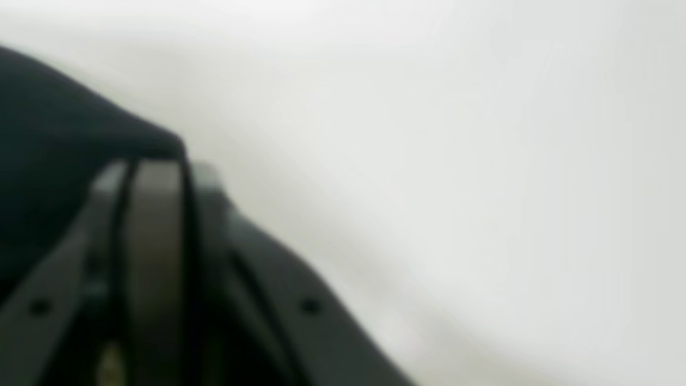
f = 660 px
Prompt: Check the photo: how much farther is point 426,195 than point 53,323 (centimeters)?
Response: about 9.1 centimetres

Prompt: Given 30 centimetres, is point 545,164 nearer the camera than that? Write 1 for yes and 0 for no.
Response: 1

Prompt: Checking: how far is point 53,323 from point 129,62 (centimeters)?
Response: about 12.6 centimetres

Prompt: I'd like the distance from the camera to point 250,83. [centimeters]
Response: about 17.9 centimetres

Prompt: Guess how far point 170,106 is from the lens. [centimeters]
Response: about 18.2 centimetres

